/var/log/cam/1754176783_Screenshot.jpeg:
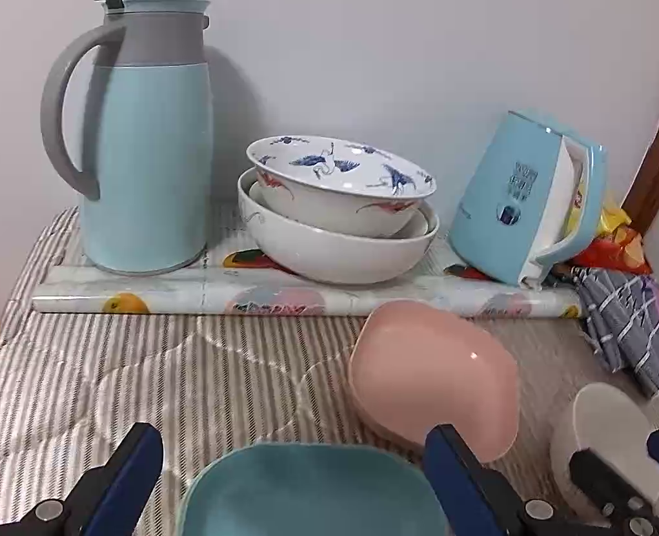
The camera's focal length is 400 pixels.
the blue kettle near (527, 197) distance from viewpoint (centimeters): 41
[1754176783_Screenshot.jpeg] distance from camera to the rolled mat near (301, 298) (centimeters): 33
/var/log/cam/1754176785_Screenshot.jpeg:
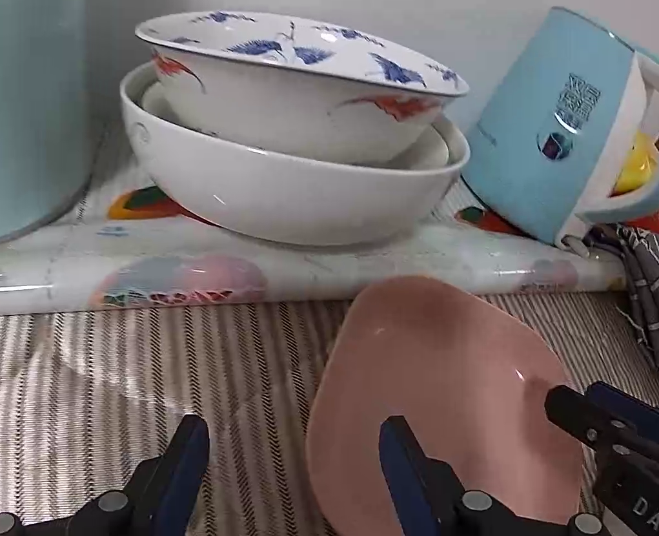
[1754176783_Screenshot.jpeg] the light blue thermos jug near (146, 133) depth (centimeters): 26
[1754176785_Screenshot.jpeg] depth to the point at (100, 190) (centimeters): 22
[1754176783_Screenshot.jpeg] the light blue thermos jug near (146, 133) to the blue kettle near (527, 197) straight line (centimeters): 38
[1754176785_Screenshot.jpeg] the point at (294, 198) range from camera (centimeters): 16
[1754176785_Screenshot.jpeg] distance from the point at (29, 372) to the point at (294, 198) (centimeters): 14
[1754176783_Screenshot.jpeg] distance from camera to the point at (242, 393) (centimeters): 27
